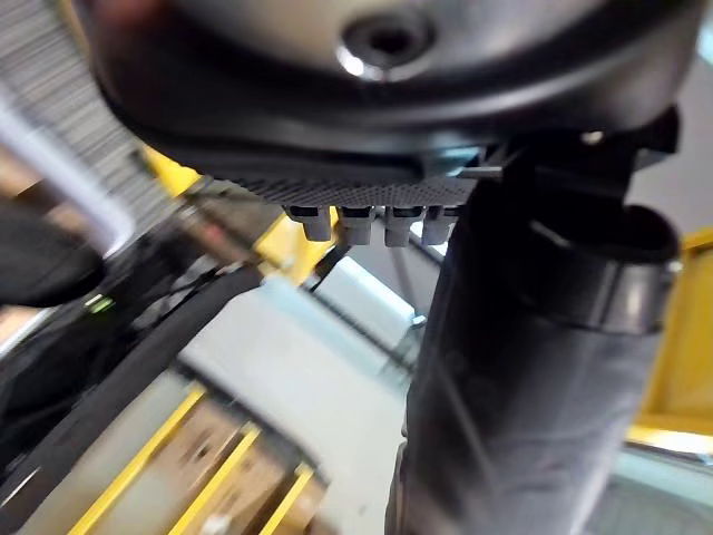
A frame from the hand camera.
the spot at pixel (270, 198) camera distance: 9 centimeters
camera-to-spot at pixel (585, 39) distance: 4 centimeters
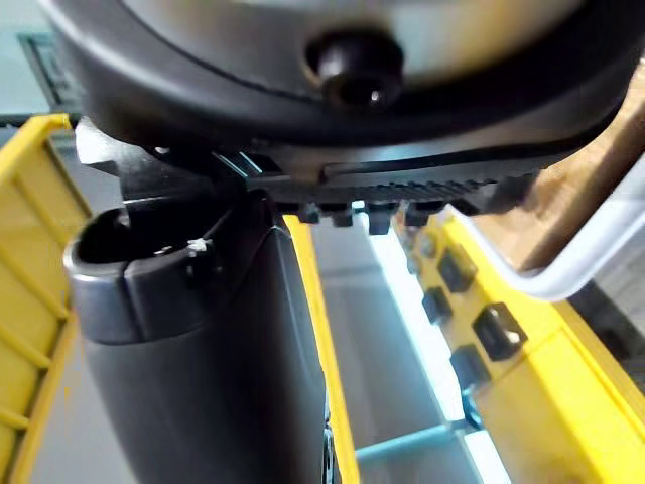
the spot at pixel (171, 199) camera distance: 7 centimeters
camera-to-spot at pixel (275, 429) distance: 7 centimeters
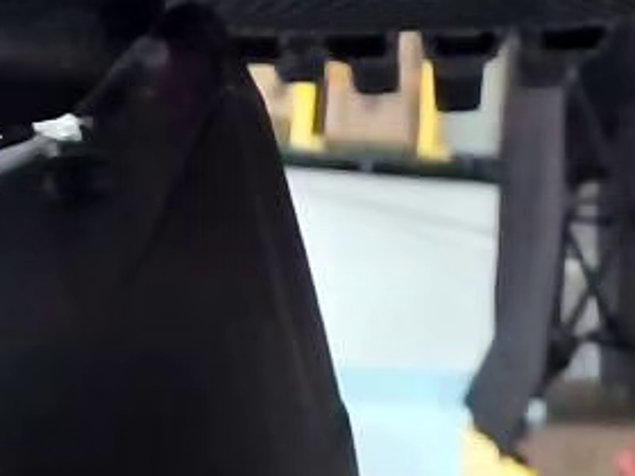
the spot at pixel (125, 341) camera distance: 7 centimeters
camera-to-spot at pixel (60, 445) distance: 7 centimeters
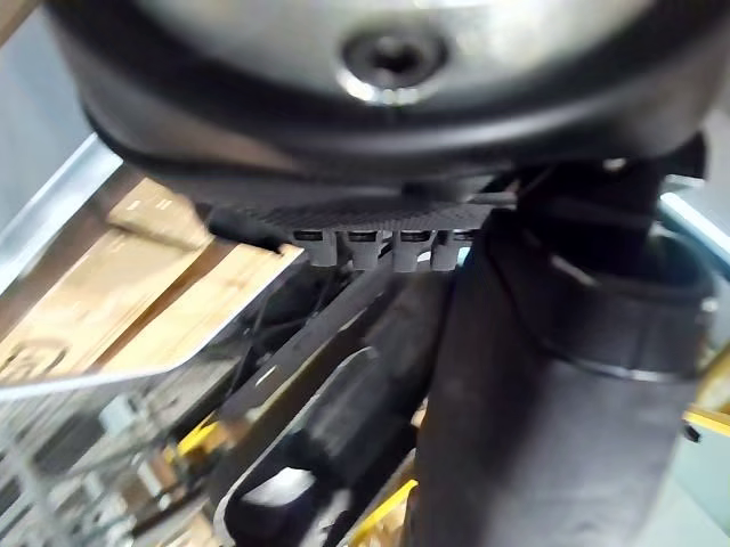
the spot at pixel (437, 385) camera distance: 8 centimeters
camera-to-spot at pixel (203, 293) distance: 55 centimeters
